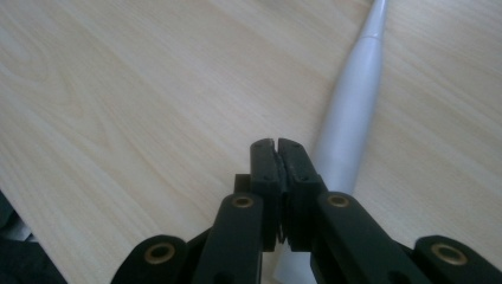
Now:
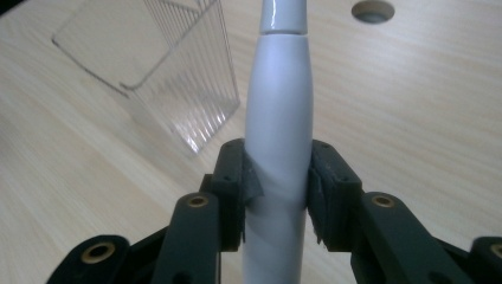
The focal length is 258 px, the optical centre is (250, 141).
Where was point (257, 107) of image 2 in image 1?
moved
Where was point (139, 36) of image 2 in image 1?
out of view
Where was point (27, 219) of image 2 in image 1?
[51, 36]
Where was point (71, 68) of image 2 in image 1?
out of view
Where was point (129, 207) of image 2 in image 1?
[188, 32]
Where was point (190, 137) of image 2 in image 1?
out of view
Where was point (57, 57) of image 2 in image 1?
out of view
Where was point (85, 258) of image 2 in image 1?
on the gripper
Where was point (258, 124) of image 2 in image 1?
moved
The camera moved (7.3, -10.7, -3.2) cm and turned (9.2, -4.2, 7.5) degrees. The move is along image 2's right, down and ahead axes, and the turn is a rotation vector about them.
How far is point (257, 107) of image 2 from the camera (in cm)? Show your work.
Same point in image 1: it moved, so can't triangulate
Estimated depth ~ 8.4 cm
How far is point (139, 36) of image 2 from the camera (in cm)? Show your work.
Same point in image 1: out of view, so can't triangulate
Estimated depth ~ 24.6 cm
